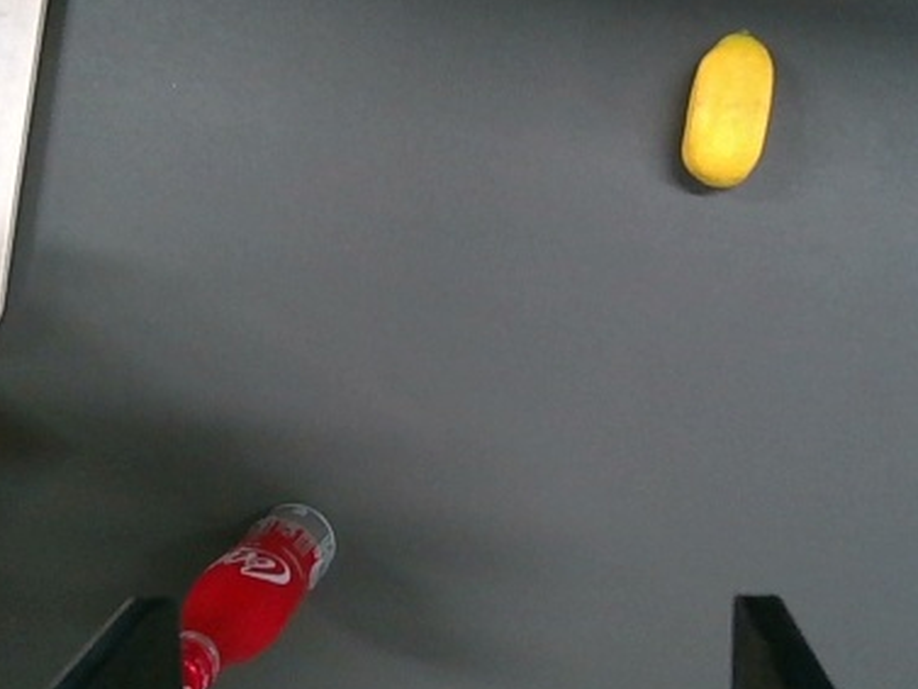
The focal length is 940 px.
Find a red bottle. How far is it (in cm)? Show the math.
Pixel: (247, 595)
Edges: (215, 565), (277, 633)
Size in the image = sqrt((277 - 215)^2 + (633 - 565)^2) = 92 px
Physical size: about 4.9 cm
Depth = focal length * physical size / size in the image = 940 * 4.9 / 92 = 50.1 cm
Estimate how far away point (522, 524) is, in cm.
59.9
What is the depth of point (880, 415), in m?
0.582
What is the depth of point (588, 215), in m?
0.582
